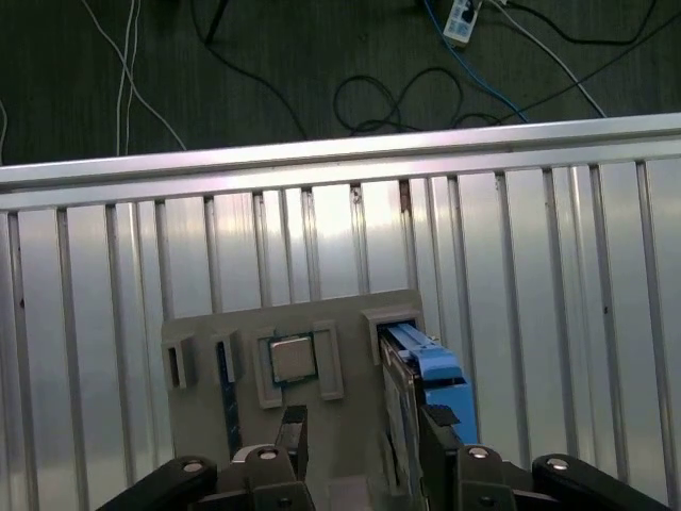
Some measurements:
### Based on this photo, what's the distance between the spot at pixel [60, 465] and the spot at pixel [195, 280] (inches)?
7.3 inches.

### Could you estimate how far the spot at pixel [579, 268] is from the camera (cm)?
34.9 centimetres.

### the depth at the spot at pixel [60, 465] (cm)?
33.6 centimetres.

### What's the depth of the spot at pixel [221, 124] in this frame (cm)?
119.2 centimetres.

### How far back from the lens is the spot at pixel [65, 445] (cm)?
33.6 centimetres.

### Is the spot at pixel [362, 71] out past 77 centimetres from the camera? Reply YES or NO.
YES.

